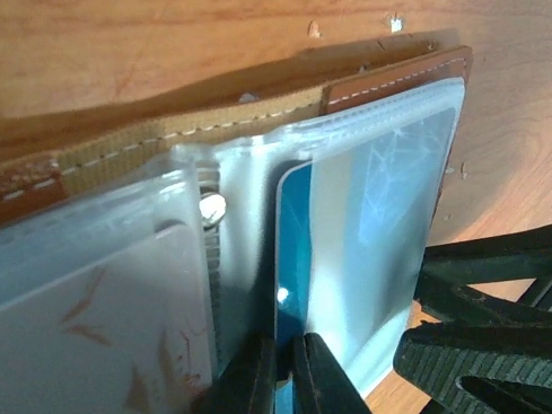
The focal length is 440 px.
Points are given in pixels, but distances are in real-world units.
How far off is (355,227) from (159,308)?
0.147ft

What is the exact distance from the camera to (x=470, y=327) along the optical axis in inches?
3.97

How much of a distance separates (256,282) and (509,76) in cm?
12.0

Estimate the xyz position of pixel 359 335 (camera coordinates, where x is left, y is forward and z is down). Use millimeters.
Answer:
(-22, 115, 33)

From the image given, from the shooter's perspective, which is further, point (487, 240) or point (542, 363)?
point (487, 240)

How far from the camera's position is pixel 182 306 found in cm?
6.4

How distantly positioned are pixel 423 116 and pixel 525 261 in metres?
0.05

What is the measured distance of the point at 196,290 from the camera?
65 mm

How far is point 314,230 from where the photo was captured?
8.1 cm

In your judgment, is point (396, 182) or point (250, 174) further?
point (396, 182)

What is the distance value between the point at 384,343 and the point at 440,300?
0.02 meters

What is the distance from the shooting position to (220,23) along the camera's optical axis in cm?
6.2

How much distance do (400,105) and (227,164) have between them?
39 millimetres

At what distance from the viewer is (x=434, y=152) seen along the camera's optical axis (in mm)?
101

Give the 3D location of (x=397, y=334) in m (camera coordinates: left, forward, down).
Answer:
(-0.037, 0.135, 0.039)

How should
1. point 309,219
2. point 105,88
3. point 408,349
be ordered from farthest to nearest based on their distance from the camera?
1. point 408,349
2. point 309,219
3. point 105,88

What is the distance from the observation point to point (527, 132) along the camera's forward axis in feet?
0.60

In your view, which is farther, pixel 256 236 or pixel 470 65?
pixel 470 65

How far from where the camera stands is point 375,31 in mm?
87

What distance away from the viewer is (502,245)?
0.12m

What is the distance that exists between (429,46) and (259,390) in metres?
0.08

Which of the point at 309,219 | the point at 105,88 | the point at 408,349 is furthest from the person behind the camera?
the point at 408,349

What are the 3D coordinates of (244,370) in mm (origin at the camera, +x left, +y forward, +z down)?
(5, 75, 28)
